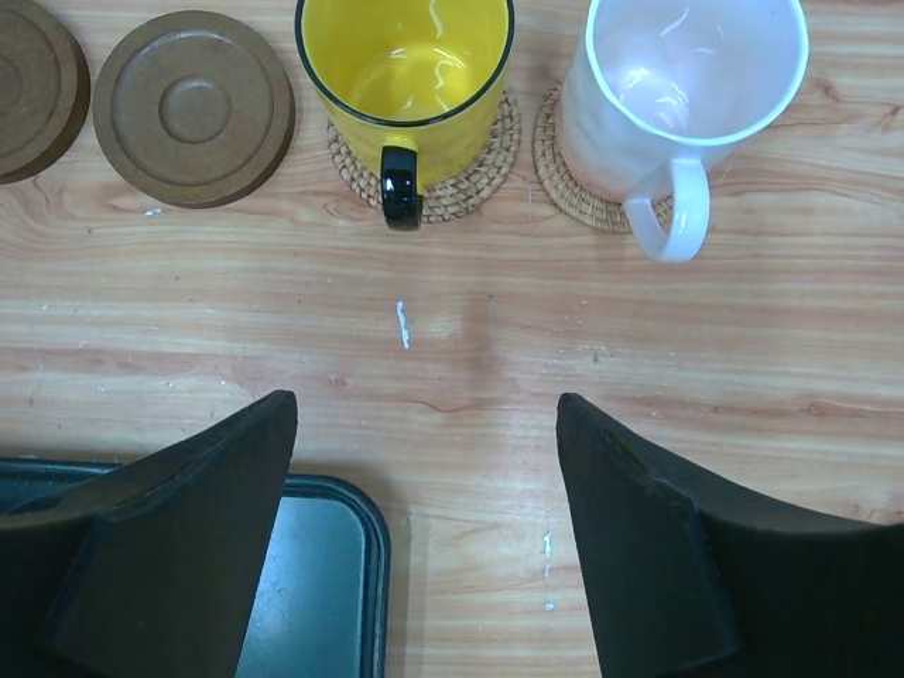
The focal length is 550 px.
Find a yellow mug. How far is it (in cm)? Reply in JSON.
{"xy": [406, 74], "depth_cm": 30.1}
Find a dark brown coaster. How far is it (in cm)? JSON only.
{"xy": [192, 99], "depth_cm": 30.5}
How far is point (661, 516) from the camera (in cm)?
7.9
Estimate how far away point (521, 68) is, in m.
0.313
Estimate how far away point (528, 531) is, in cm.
29.6
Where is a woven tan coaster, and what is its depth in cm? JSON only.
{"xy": [454, 198], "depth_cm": 30.3}
